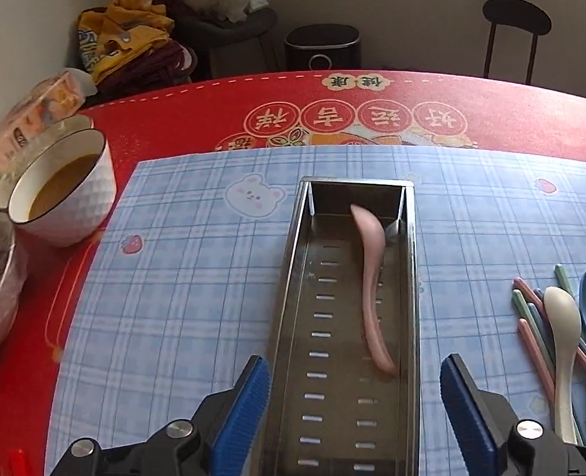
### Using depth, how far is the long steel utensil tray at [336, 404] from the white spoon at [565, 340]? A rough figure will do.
about 18 centimetres

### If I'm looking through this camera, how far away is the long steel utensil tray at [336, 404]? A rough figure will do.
about 22 centimetres

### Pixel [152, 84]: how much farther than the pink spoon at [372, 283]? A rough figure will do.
about 41 centimetres

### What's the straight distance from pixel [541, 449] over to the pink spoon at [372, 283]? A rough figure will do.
about 22 centimetres

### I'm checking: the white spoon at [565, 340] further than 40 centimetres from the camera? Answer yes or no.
no

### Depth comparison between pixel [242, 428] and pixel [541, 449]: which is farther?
pixel [242, 428]

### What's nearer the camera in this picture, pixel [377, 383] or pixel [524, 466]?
pixel [524, 466]

